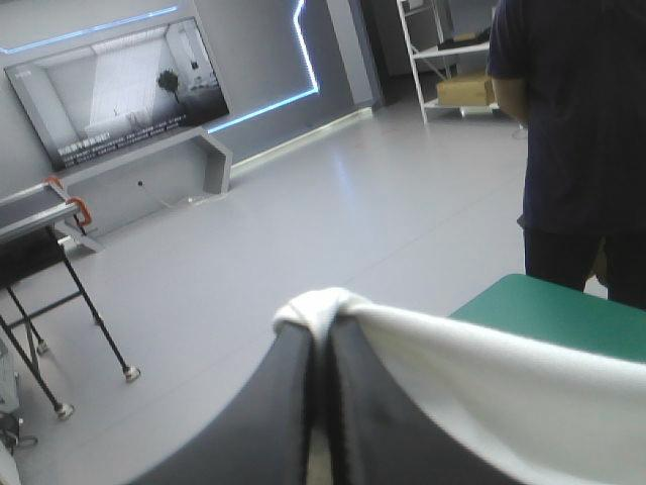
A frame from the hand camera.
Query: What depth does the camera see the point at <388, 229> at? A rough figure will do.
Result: 3.5m.
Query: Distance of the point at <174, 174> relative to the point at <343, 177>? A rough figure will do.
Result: 1.8m.
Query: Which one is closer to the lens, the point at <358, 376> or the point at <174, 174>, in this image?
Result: The point at <358, 376>.
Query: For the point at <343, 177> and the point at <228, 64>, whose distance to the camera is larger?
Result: The point at <228, 64>.
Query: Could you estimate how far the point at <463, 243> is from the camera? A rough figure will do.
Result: 3.0m.
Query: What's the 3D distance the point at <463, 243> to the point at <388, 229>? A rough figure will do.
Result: 0.6m.
